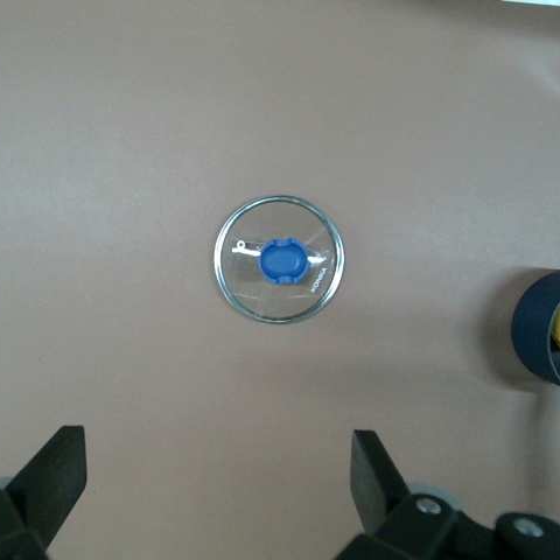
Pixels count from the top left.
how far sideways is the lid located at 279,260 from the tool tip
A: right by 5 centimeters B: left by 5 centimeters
A

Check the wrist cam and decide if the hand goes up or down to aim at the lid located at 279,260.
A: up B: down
A

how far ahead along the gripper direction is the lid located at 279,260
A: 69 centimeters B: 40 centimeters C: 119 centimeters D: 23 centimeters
B

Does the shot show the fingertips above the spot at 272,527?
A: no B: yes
B

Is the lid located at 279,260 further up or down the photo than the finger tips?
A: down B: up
B

